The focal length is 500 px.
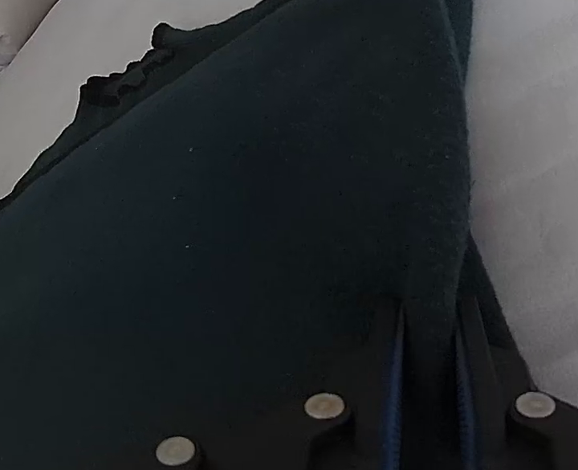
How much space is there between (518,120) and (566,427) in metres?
0.106

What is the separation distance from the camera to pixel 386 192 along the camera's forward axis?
0.140 meters

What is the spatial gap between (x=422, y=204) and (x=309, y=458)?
8.1 cm

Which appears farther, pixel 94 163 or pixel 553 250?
pixel 94 163

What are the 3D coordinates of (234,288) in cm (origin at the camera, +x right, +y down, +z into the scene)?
(-1.8, 1.8, 16.4)

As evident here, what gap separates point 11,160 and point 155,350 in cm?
52.6

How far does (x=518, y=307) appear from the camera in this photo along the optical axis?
0.384 feet

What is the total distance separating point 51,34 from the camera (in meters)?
0.822

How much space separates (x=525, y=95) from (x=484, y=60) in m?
0.025

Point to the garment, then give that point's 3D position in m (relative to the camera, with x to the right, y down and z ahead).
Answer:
(231, 204), at (-0.021, -0.010, 0.177)

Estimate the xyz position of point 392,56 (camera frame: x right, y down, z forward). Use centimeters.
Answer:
(3.4, -6.0, 15.8)

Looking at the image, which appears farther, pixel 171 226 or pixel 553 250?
pixel 171 226

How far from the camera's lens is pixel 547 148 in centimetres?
13.1

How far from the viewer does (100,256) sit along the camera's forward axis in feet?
0.722

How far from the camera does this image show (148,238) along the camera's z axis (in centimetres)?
20.2

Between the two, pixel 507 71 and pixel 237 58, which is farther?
pixel 237 58

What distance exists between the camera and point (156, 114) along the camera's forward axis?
0.244 metres

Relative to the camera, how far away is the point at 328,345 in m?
0.137
